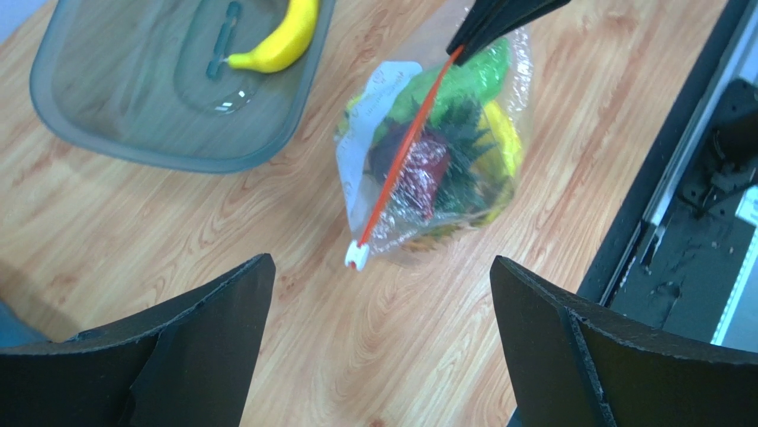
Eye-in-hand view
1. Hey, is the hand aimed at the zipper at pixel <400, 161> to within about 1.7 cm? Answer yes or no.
No
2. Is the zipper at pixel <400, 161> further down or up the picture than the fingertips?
In the picture, the zipper at pixel <400, 161> appears further up.
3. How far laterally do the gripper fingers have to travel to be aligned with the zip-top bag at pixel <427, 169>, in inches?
Should be 1.1 in to the right.
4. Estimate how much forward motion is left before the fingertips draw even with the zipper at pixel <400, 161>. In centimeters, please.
The zipper at pixel <400, 161>: 10.5 cm.
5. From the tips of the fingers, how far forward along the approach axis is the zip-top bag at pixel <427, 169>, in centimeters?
Looks like 10.9 cm.
